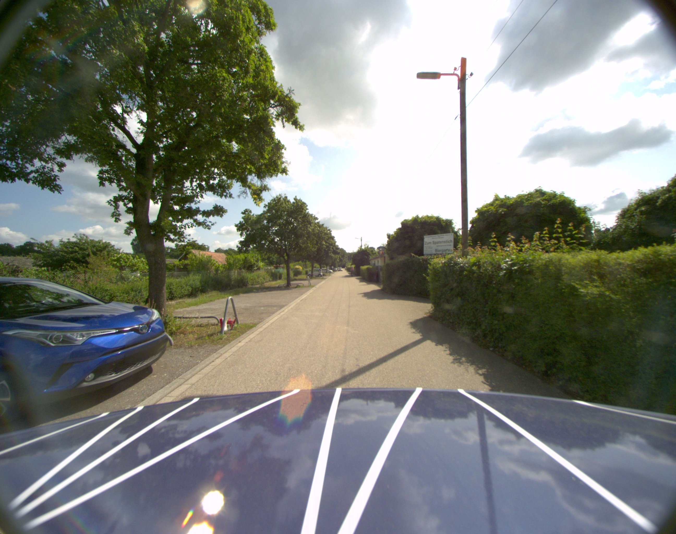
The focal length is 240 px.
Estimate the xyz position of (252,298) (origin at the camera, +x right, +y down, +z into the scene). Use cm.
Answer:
(-508, 168, 1389)

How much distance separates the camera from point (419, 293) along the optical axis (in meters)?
11.9

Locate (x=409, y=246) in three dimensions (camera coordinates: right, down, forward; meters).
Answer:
(3.92, -1.31, 13.16)

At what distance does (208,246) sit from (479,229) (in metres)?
26.6

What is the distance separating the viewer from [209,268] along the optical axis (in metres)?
18.7

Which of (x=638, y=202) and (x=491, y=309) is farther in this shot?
(x=638, y=202)

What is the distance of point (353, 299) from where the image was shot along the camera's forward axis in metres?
12.2

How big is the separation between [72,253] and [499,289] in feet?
88.0

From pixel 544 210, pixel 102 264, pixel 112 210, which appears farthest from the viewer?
pixel 102 264

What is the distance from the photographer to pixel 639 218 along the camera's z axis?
10415 mm

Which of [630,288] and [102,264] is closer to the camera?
[630,288]

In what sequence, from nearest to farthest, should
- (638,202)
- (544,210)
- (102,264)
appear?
(544,210) < (638,202) < (102,264)

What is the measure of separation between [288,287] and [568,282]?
18902 millimetres

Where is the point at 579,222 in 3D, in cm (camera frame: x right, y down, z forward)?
(911, -180, 901)

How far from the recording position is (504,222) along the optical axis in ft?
32.7

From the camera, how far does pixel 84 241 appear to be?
734 inches

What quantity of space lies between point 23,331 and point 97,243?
891 inches

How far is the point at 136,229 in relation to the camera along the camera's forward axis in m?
5.52

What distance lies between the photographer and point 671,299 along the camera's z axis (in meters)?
2.06

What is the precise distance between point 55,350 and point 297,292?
46.2 feet

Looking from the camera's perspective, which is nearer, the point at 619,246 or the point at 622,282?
the point at 622,282

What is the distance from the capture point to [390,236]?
15833mm

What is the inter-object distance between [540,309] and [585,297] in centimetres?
57
